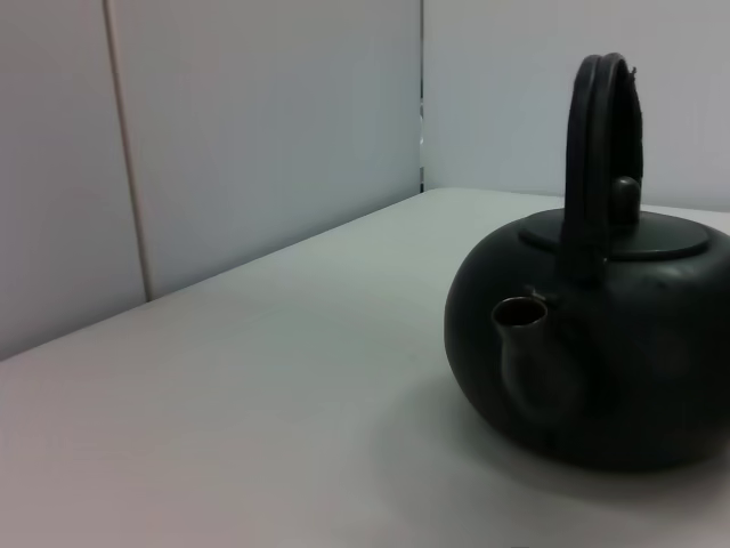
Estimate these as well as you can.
(1) How much distance separates the camera from the handle near (593,171)? Answer in a sentence.
Solution: Its depth is about 241 mm.
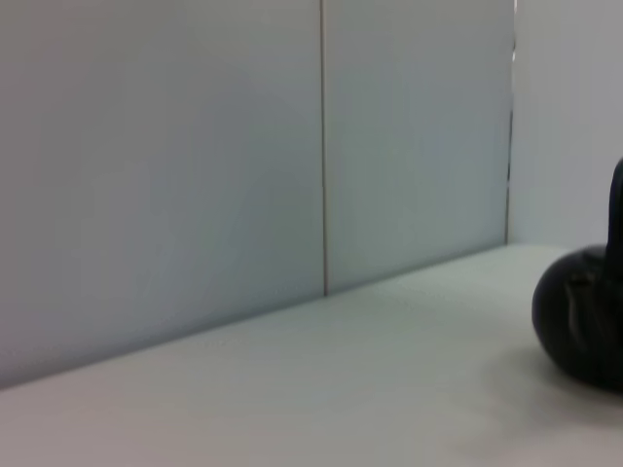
(2) How much distance separates the camera from the wall near (195,175)? Answer in a sentence.
Solution: Its depth is about 514 mm.
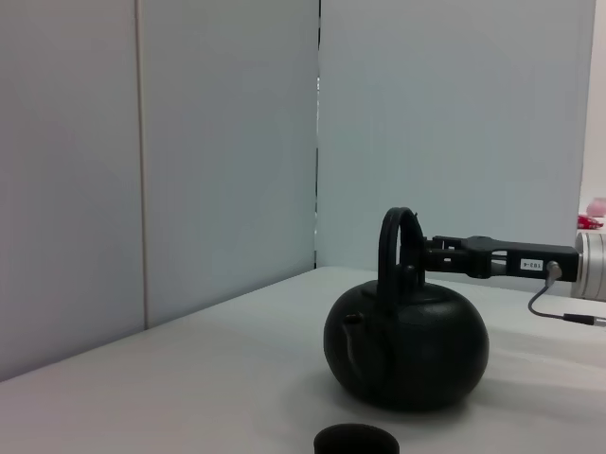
(3) How much distance separates the camera from the surface at (335,261)? Answer in a sentence.
Solution: Its depth is about 1003 mm.
